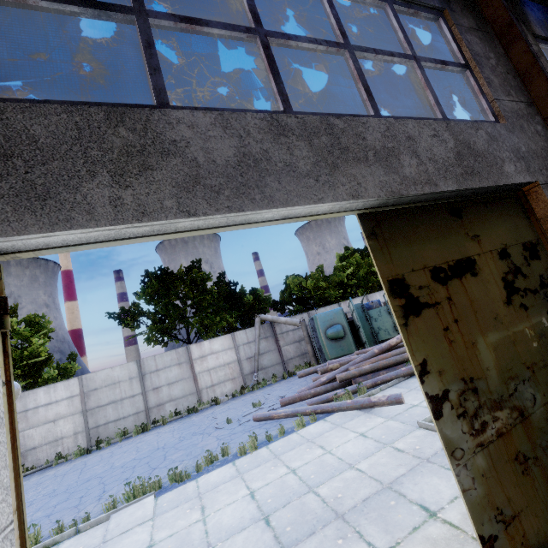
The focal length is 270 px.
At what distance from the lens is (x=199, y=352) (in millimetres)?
17453

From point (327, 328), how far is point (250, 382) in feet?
20.6

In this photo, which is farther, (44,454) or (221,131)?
(44,454)

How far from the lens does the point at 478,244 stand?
10.4 ft

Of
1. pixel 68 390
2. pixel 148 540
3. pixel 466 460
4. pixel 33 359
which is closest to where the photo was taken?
pixel 466 460

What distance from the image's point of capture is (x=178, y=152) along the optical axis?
198cm

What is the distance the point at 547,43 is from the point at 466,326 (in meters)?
6.74

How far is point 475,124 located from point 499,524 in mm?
4188

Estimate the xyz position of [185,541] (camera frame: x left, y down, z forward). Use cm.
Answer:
(159, 481, 493)

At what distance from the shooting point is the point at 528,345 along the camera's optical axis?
2949 mm

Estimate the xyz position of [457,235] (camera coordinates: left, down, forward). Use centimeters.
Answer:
(-207, -44, 308)

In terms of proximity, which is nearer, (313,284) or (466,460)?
(466,460)

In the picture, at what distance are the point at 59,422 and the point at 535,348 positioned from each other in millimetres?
19182

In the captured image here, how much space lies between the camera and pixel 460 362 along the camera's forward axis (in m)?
2.57

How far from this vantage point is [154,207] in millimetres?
1805

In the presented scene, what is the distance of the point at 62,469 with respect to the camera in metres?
11.9

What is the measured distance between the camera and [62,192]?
1.65 metres

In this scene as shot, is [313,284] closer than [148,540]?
No

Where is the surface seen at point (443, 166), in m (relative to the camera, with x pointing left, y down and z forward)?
(-1.85, -1.17, 2.99)

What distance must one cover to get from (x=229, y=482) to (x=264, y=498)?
143cm

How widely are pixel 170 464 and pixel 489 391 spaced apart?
962 cm

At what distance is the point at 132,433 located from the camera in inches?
563

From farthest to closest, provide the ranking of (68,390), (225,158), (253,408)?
(68,390), (253,408), (225,158)
